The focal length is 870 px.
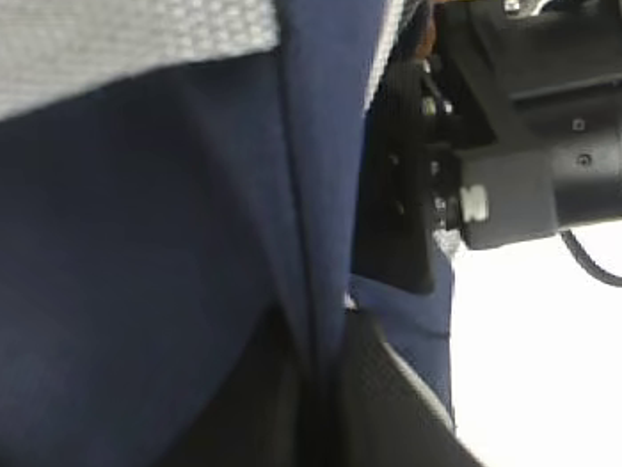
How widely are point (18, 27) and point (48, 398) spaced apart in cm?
6.2

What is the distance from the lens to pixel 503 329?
40.1cm

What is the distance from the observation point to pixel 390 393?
9.4 cm

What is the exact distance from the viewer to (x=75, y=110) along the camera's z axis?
0.430 feet

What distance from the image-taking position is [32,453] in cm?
14.5

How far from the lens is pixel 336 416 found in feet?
0.310

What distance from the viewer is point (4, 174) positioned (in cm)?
13.7

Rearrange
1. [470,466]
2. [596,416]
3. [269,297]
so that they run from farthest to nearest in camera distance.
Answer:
[596,416] > [269,297] > [470,466]

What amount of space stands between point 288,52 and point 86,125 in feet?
0.134

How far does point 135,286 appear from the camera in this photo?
0.138m

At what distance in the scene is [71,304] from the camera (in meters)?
0.139

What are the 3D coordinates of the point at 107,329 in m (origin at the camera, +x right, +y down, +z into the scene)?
(-0.032, 0.015, 0.140)

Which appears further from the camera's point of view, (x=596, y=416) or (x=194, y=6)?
(x=596, y=416)

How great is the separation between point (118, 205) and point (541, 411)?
32.6 centimetres

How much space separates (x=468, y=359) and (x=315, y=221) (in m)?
0.294

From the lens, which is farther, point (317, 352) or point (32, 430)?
point (32, 430)

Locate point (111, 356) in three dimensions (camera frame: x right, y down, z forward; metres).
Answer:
(-0.032, 0.019, 0.140)

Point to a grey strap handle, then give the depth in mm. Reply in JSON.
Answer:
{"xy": [2, 41], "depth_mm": 110}
